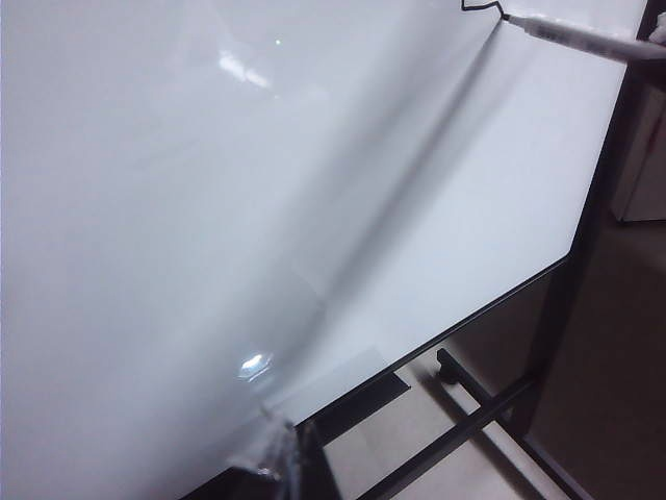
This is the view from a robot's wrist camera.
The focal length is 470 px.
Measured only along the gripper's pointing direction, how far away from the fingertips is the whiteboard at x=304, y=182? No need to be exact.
Roughly 26 centimetres.

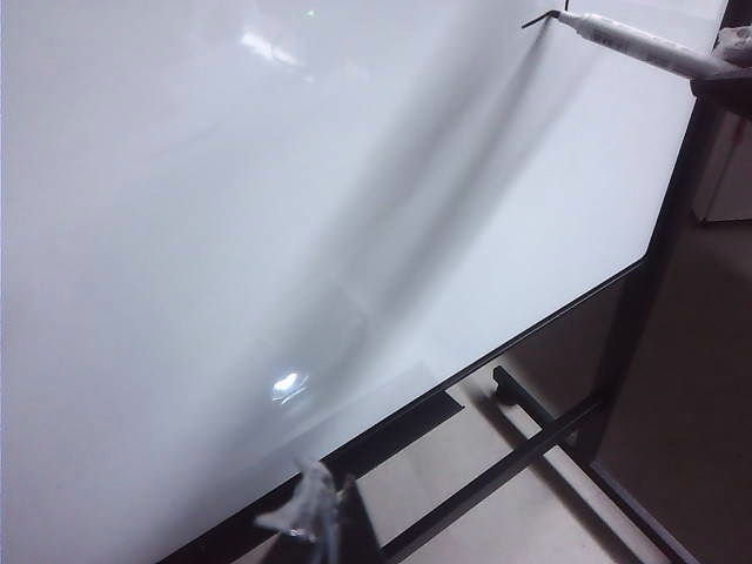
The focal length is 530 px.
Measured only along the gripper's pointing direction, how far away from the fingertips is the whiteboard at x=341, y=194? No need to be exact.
Roughly 27 centimetres.

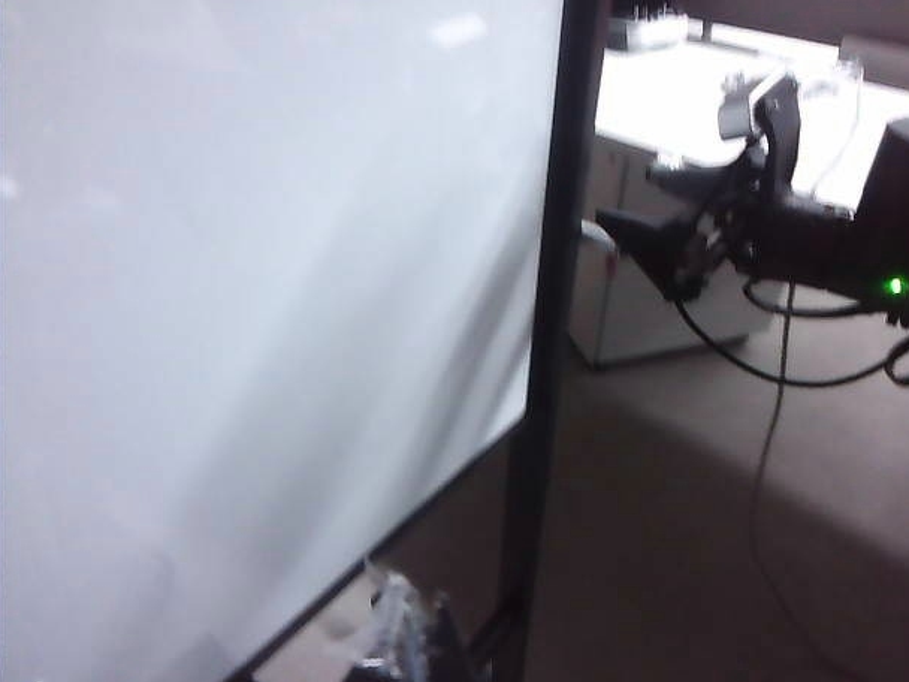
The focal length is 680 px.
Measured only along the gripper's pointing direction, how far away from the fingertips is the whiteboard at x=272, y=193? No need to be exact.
Roughly 24 centimetres.

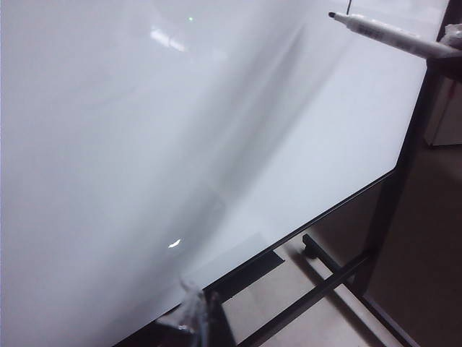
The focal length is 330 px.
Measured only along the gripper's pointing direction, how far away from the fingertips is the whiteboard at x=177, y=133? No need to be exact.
Roughly 25 centimetres.

